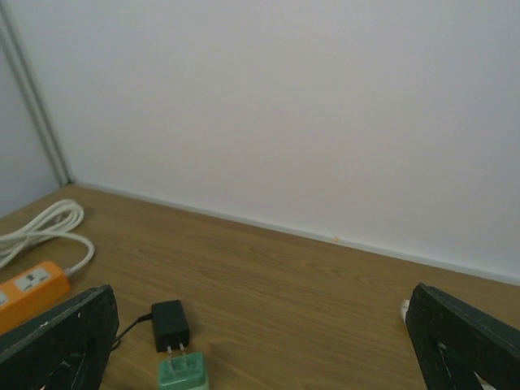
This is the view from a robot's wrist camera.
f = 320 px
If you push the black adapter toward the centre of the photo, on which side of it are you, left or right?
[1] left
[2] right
[1]
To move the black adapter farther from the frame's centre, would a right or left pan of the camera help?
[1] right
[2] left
[1]
